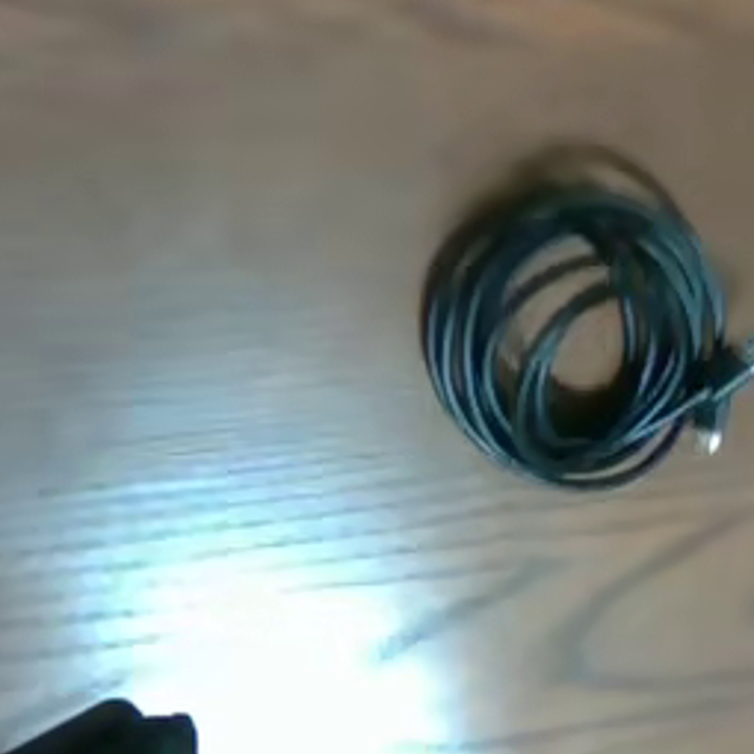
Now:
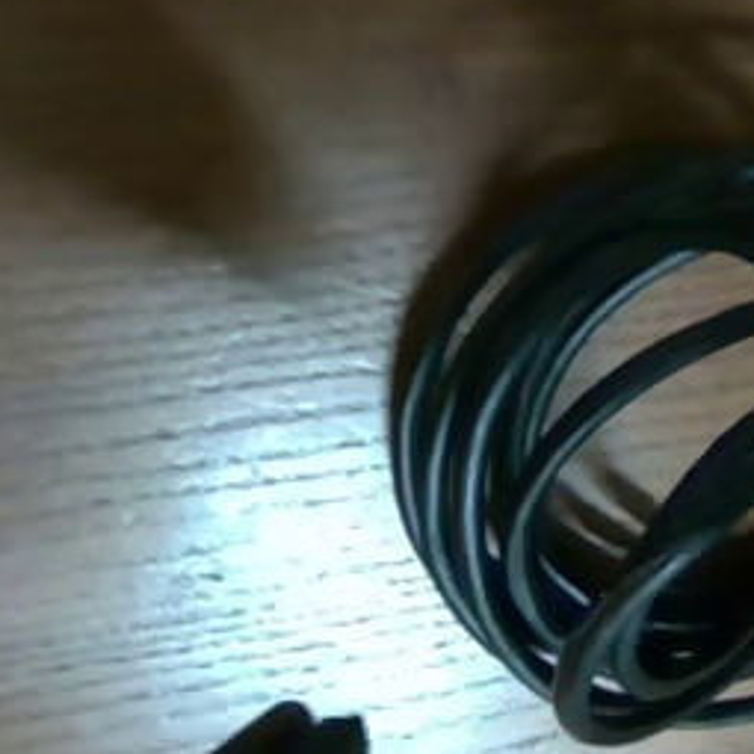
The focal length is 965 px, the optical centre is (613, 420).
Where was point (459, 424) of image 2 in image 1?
[455, 313]
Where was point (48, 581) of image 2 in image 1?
[252, 394]
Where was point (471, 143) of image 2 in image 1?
[458, 189]
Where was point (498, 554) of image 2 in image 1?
[471, 379]
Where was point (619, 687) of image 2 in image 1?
[530, 447]
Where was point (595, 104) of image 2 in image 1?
[512, 174]
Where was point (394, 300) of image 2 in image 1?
[422, 260]
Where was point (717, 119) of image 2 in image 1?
[566, 182]
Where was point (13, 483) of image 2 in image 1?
[244, 341]
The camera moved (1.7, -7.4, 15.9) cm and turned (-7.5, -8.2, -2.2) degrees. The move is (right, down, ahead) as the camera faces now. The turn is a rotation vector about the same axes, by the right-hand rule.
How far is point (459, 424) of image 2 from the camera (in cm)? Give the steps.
In image 1: (455, 313)
Lens distortion: small
Without the rotation = (455, 313) rotated by (7.5, 8.2, 2.2) degrees = (599, 181)
Shift in y = 181 - 424 = -243 px
Pixels from centre = 181 - 420 = -239 px
Depth = (focal length * move down - pixels from centre * move ahead) / shift = (965 * (-7.4) - (-239) * 15.9) / (-243) = (-7141 - (-3800.1)) / (-243) = -3340.9 / (-243) = 13.7 cm
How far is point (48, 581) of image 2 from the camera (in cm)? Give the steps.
In image 1: (252, 394)
Lens distortion: small
Without the rotation = (252, 394) rotated by (7.5, 8.2, 2.2) degrees = (403, 259)
Shift in x = 403 - 48 = 355 px
Pixels from centre = 403 - 613 = -210 px
Depth = (focal length * move right - pixels from centre * move ahead) / shift = (965 * 1.7 - (-210) * 15.9) / 355 = (1640.5 - (-3339)) / 355 = 4979.5 / 355 = 14.0 cm
